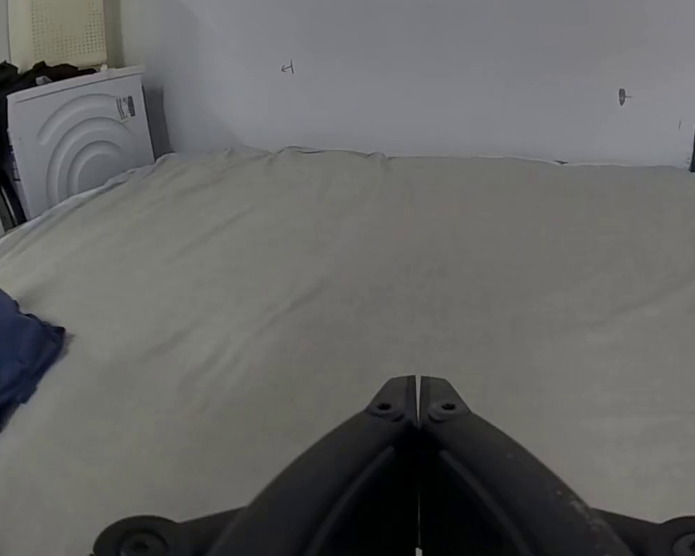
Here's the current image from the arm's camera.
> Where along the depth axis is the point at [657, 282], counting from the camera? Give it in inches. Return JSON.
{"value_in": 15}
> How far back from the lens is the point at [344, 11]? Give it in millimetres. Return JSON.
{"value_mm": 975}
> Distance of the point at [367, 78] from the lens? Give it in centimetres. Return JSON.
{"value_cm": 105}
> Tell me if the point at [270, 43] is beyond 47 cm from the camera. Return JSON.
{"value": true}
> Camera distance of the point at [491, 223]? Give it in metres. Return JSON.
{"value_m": 0.60}
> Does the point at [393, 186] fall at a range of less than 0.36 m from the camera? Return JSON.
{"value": false}
